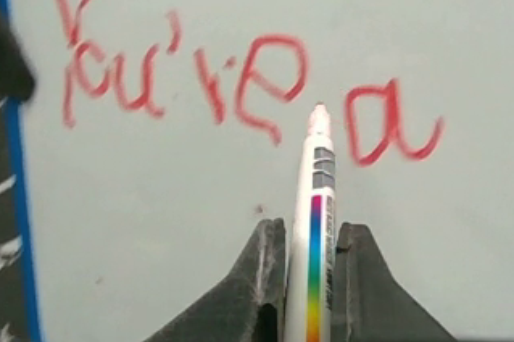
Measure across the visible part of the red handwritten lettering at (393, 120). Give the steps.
Real size ≈ 2.6 cm
Edges: (390, 79), (396, 147)
Apparent size = √((396 − 390)² + (147 − 79)²) = 68 px
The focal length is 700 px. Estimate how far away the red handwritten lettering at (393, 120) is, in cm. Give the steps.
Distance = focal length × real size / apparent size = 700 × 2.6 / 68 = 26.8 cm
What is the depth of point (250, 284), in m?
0.10
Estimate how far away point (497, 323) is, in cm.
28.7
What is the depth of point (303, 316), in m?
0.10
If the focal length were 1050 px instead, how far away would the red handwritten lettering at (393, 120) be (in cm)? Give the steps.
Distance = focal length × real size / apparent size = 1050 × 2.6 / 68 = 40.1 cm
